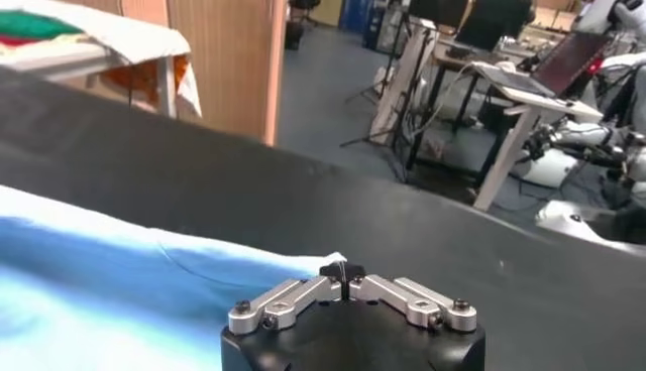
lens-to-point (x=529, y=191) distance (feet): 8
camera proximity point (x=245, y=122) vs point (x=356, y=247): point (x=356, y=247)
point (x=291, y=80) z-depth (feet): 12
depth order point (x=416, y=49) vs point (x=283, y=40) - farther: point (x=416, y=49)
